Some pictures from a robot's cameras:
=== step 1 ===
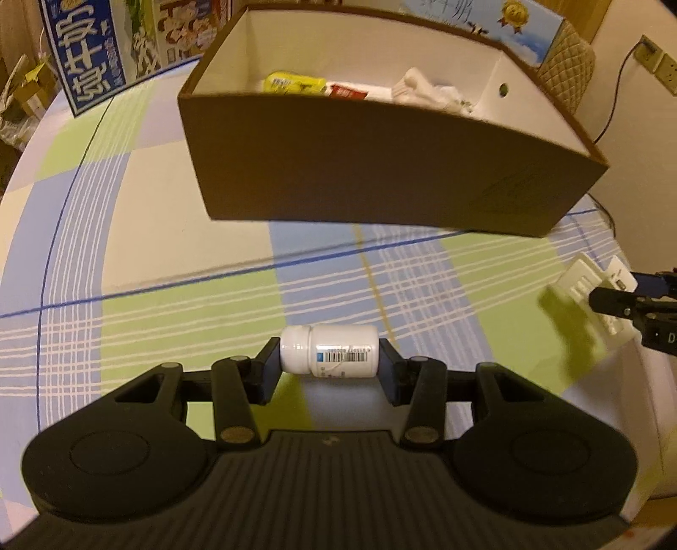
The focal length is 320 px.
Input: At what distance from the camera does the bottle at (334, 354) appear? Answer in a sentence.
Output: Relative to the camera, the bottle at (334, 354) sits at a depth of 136mm.
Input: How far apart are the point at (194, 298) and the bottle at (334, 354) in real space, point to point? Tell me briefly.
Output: Straight-line distance, the point at (194, 298) to the bottle at (334, 354): 131mm.
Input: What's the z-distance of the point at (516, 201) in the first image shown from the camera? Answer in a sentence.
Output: The estimated depth of the point at (516, 201) in the first image shown from the camera is 236mm.
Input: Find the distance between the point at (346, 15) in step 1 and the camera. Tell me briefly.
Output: The depth of the point at (346, 15) in step 1 is 286mm.
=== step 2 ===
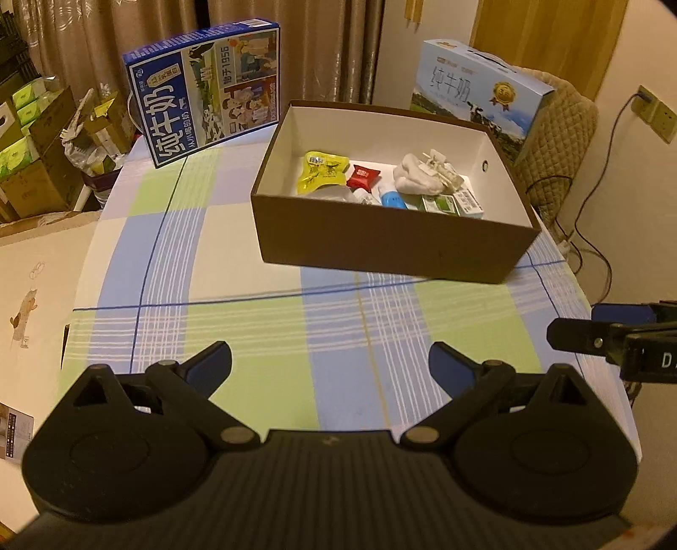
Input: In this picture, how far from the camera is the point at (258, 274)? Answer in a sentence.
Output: The point at (258, 274) has a depth from the camera of 403mm.
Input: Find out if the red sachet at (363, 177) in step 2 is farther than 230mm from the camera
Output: yes
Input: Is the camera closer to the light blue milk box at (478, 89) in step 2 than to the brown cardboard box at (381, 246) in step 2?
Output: no
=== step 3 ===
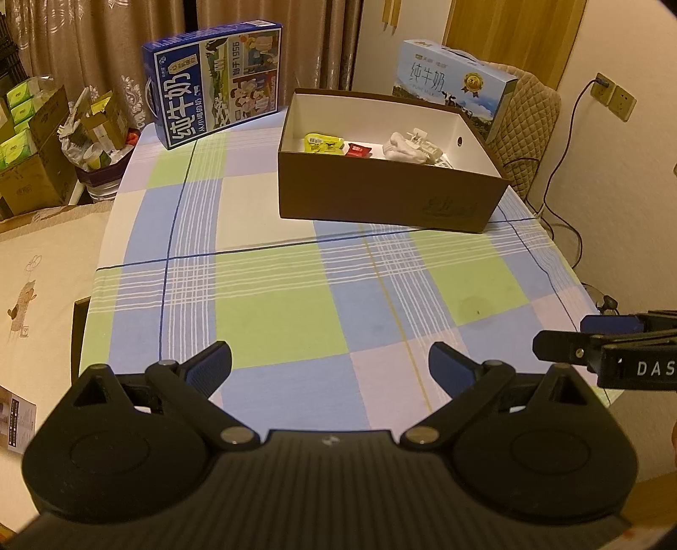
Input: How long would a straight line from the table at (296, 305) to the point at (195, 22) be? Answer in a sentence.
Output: A string stretched from the table at (296, 305) to the point at (195, 22) would measure 1521mm.
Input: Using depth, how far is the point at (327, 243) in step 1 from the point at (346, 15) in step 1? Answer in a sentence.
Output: distance from the point at (327, 243) in step 1 to the point at (346, 15) in step 1 is roughly 284mm
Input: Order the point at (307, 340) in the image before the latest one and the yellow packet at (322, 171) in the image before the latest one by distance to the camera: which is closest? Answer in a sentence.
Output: Of the point at (307, 340) in the image before the latest one and the yellow packet at (322, 171) in the image before the latest one, the camera is closer to the point at (307, 340) in the image before the latest one.
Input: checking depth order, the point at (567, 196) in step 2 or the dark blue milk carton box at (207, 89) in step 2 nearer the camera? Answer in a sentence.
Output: In the depth comparison of the point at (567, 196) in step 2 and the dark blue milk carton box at (207, 89) in step 2, the closer one is the dark blue milk carton box at (207, 89) in step 2.
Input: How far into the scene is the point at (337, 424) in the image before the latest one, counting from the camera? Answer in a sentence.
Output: The image puts the point at (337, 424) in the image before the latest one at a depth of 299mm.
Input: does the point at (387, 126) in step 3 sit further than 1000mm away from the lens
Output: no
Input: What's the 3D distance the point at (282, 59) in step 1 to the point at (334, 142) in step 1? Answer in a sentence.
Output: Taking depth into account, the point at (282, 59) in step 1 and the point at (334, 142) in step 1 are 254mm apart.
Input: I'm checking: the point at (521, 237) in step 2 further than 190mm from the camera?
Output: yes
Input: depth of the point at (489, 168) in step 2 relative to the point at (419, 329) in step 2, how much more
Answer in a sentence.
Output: Depth-wise, the point at (489, 168) in step 2 exceeds the point at (419, 329) in step 2 by 87mm.
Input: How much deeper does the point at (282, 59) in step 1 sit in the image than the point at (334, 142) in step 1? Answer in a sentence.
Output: Relative to the point at (334, 142) in step 1, the point at (282, 59) in step 1 is further back by 155mm.
